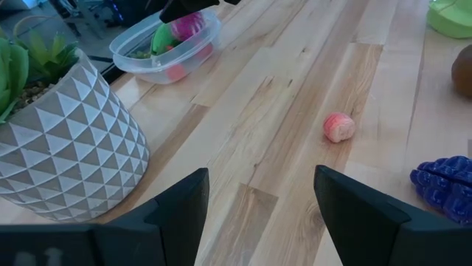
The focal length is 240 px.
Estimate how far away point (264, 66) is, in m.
0.352
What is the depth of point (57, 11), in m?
2.999
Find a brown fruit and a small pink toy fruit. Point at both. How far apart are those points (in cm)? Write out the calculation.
Brown fruit: at (459, 72), depth ≈ 22.7 cm
Small pink toy fruit: at (338, 125), depth ≈ 22.3 cm
Gap in the image plane ≈ 13.0 cm
Depth gap = 22.7 - 22.3 = 0.4 cm
Straight-line distance = √(gap in the image plane² + depth gap²) = √(13.0² + 0.4²) = 13.0 cm
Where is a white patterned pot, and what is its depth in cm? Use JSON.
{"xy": [74, 151], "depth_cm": 19.1}
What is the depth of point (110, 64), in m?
0.434
